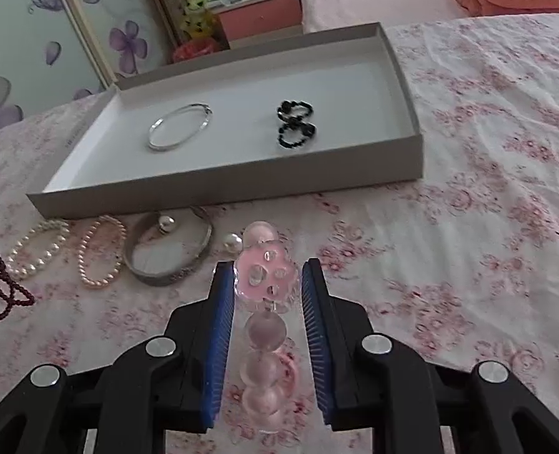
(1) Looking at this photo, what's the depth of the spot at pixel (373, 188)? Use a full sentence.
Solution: The range from the camera to the spot at pixel (373, 188) is 24.1 centimetres.
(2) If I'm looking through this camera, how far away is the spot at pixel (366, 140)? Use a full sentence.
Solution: The spot at pixel (366, 140) appears at a camera distance of 27.2 centimetres.
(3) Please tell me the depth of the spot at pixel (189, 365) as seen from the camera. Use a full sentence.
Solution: The distance from the camera to the spot at pixel (189, 365) is 7.9 centimetres.
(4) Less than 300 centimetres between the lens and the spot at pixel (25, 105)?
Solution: Yes
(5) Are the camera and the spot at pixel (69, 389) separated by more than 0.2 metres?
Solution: No
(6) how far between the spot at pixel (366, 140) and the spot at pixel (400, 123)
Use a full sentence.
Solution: The distance separating the spot at pixel (366, 140) and the spot at pixel (400, 123) is roughly 3.0 centimetres.
